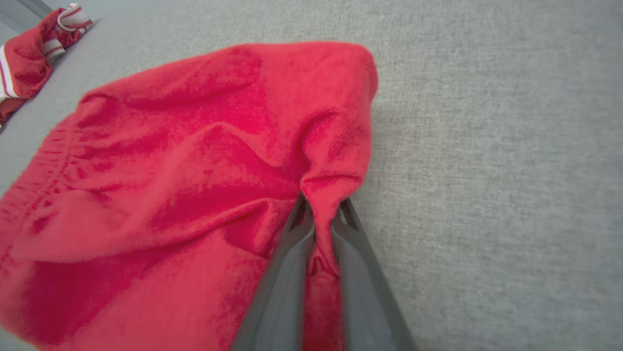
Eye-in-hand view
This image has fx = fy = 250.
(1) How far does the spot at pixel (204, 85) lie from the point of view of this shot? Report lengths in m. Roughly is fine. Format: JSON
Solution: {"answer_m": 0.11}
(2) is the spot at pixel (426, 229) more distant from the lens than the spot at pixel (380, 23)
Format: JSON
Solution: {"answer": false}
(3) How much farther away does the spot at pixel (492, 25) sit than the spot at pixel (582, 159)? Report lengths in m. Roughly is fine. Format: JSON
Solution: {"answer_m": 0.03}
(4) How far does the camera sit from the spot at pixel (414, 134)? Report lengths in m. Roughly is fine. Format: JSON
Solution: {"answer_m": 0.11}
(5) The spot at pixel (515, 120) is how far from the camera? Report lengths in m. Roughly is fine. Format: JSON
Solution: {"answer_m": 0.10}
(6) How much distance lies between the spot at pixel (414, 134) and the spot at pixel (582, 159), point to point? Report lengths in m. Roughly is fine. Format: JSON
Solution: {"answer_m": 0.06}
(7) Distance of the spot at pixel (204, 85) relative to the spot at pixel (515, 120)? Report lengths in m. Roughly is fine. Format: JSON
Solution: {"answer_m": 0.13}
